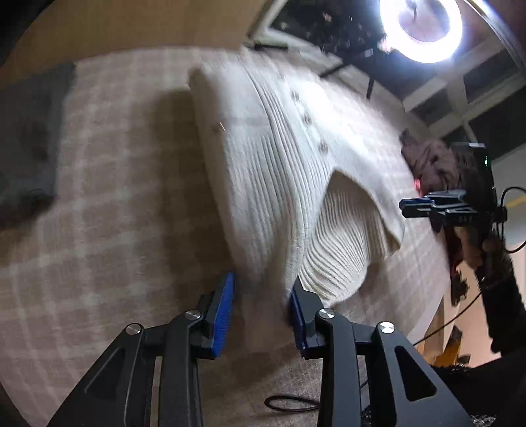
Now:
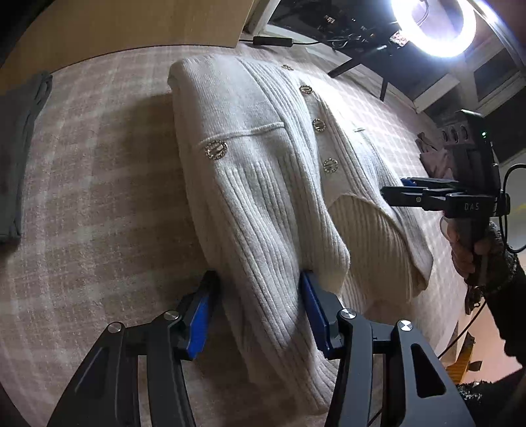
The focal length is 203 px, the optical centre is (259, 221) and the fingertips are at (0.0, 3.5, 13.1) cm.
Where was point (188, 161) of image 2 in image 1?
[207, 147]
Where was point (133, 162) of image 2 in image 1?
[162, 142]
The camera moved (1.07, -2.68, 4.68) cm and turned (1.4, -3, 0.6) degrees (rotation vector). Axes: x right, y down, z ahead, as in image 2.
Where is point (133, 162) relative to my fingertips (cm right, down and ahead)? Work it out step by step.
Same point in image 1: (162, 142)
Lens distortion: too large to triangulate
Estimated depth ≈ 12.8 cm
Right of the camera ≈ -9.6 cm
Down from the camera ≈ -4.5 cm
Offset = (right, down, depth) - fingertips = (-9.6, -4.5, 12.8) - (0.0, 3.5, 13.1) = (-9.6, -8.0, -0.3) cm
Would the fingertips close on that exact spot? no
